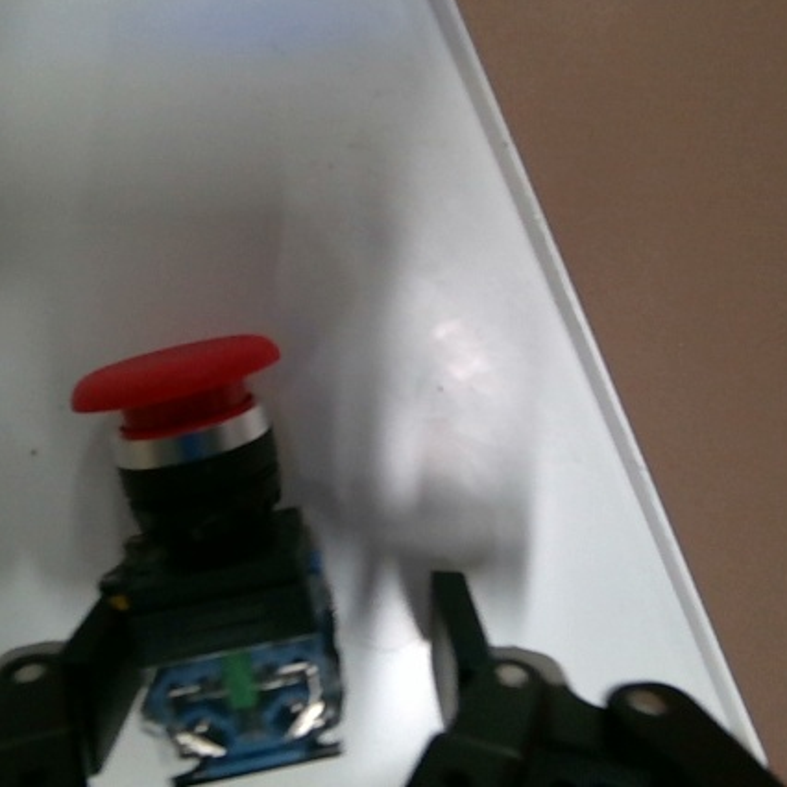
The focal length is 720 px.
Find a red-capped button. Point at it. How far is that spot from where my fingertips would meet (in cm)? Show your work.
Where the fingertips would meet: pixel (297, 606), depth ≈ 16.4 cm
Red-capped button: pixel (181, 388), depth ≈ 13.3 cm
Forward = object depth - fingertip depth = 13.3 - 16.4 = -3.1 cm
Right of the fingertips ≈ -1.9 cm
Down from the fingertips ≈ -5.2 cm
Total distance = sqrt(forward^2 + right^2 + down^2) = sqrt((-3.1)^2 + (-1.9)^2 + (-5.2)^2) = 6.3 cm
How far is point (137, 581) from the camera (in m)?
0.132
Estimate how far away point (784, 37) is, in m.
0.173
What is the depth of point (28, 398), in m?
0.157
